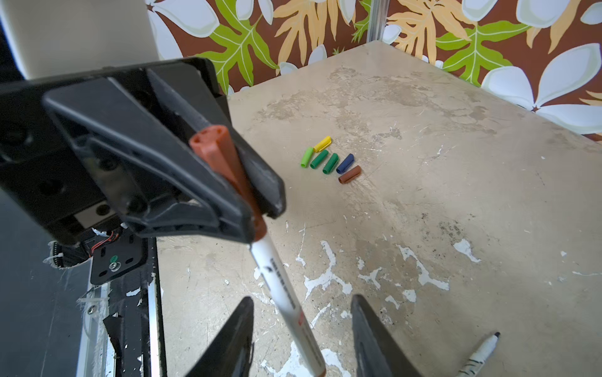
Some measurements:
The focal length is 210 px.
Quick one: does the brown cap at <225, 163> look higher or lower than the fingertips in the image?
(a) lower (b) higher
b
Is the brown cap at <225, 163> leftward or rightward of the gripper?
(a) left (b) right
a
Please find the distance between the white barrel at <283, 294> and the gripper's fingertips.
1.0 cm.
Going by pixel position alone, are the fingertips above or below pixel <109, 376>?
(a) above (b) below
a
